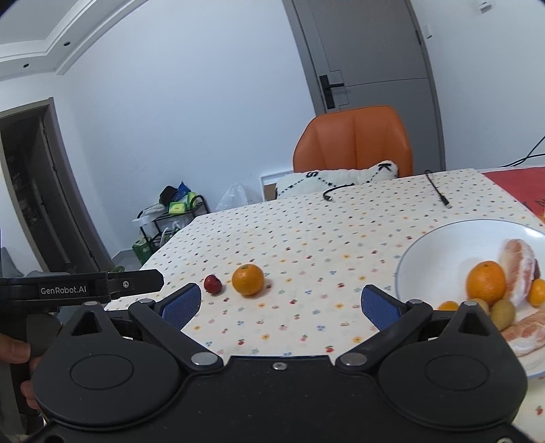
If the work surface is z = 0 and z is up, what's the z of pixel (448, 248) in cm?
~2.3 centimetres
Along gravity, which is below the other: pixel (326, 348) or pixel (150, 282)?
Pixel (326, 348)
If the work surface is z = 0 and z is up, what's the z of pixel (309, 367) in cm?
~13.4 centimetres
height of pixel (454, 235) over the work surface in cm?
~3.1 centimetres
